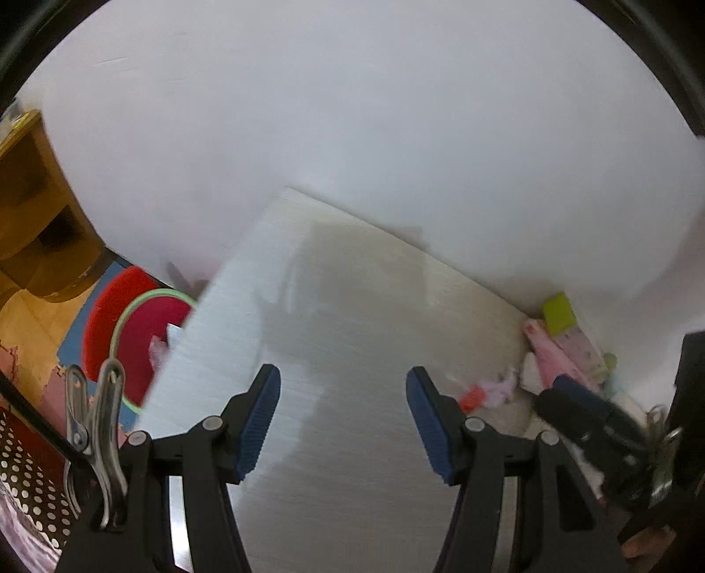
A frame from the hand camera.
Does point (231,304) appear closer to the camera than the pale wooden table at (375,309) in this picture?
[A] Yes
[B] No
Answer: [A] Yes
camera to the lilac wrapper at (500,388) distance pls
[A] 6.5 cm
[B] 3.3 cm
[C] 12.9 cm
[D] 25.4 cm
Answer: [D] 25.4 cm
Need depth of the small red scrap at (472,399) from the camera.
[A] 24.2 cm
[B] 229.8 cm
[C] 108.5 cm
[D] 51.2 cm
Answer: [A] 24.2 cm
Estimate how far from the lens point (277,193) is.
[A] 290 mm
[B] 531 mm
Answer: [A] 290 mm
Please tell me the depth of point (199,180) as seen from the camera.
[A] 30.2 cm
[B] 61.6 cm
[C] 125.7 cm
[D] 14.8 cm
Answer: [A] 30.2 cm
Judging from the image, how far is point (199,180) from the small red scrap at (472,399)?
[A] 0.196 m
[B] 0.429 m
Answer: [B] 0.429 m
